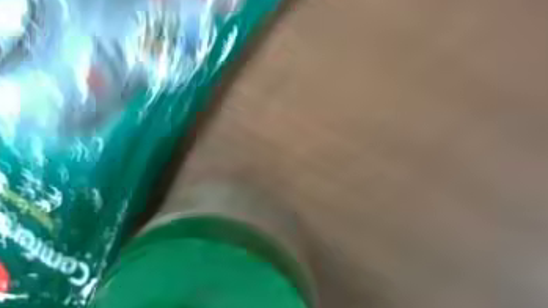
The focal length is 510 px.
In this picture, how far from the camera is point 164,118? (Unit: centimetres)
19.6 cm
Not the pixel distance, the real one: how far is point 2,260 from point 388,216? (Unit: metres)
0.161 m
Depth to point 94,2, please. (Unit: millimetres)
187 mm
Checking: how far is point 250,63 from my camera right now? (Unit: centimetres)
20.5 cm
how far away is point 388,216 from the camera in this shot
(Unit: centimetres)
21.1 cm
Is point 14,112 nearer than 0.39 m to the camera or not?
yes
